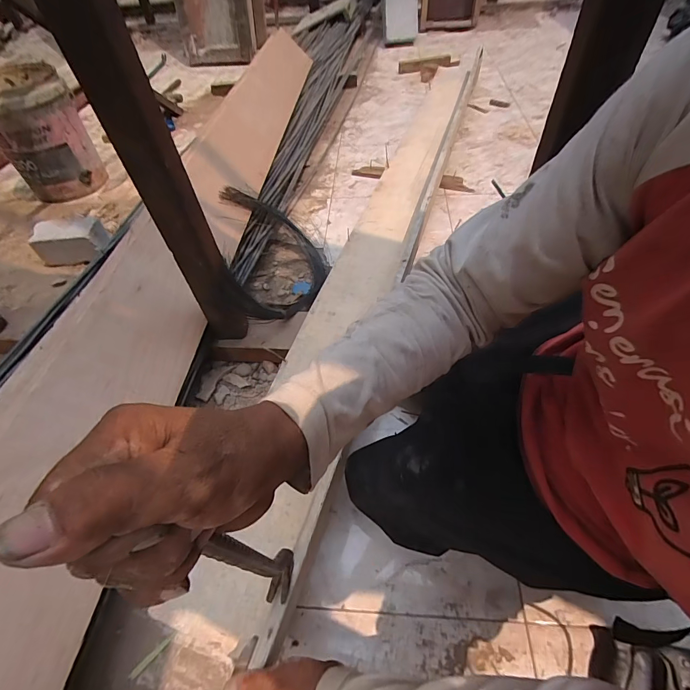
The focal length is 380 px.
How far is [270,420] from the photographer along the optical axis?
0.206m

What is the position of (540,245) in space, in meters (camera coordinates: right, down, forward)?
(0.138, -0.070, 0.266)

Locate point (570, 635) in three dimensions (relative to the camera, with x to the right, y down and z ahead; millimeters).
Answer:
(334, 430, 557)

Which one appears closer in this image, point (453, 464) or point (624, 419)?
point (624, 419)

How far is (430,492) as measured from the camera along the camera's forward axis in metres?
0.532

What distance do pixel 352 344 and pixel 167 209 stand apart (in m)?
0.503

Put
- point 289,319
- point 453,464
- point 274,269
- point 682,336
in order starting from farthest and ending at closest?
point 274,269 → point 289,319 → point 453,464 → point 682,336

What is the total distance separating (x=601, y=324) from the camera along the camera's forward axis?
0.871 ft

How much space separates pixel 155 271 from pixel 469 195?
1040mm

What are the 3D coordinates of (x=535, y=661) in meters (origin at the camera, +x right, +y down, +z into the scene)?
(0.274, 0.455, 0.541)

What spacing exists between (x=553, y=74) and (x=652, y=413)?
242.9 centimetres

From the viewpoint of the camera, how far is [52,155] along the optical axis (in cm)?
129.7

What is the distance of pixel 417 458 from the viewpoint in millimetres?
554

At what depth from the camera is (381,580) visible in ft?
2.033

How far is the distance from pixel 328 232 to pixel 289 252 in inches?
5.50

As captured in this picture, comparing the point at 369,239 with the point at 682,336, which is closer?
the point at 682,336

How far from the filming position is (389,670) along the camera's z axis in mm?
544

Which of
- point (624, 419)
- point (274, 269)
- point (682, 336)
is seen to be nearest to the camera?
point (682, 336)

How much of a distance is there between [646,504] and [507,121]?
1786mm

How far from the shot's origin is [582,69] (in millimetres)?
481

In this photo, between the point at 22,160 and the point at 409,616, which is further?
the point at 22,160

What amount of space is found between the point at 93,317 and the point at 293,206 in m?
0.781

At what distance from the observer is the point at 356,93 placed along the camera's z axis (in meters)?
1.939
